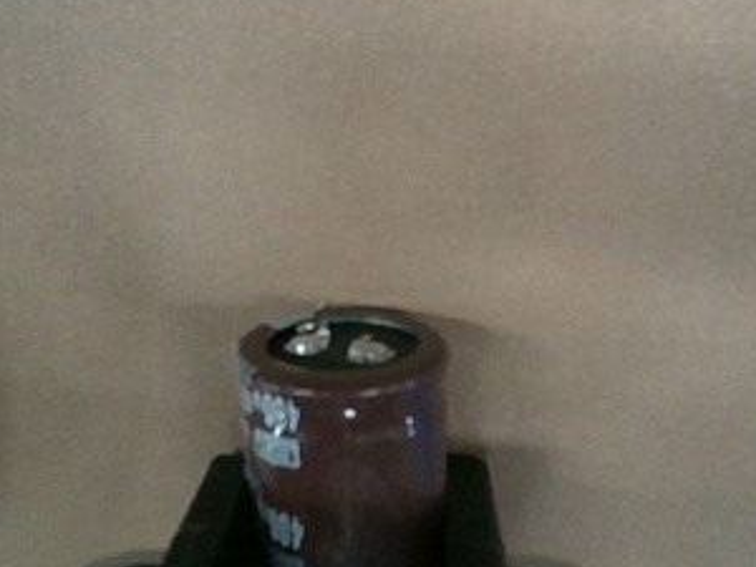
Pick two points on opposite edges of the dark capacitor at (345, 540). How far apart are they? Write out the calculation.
True size ~ 2.5 cm
Endpoints: (265, 540), (444, 540)
Size in the image = 444 - 265 = 179 px
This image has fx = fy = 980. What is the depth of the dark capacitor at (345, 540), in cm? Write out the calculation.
Depth = focal length * true size / size in the image = 980 * 2.5 / 179 = 13.7 cm
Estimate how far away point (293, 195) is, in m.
0.15
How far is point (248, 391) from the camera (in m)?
0.13
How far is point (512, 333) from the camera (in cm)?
14.9
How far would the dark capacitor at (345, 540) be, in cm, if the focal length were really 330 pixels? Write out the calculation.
Depth = focal length * true size / size in the image = 330 * 2.5 / 179 = 4.6 cm
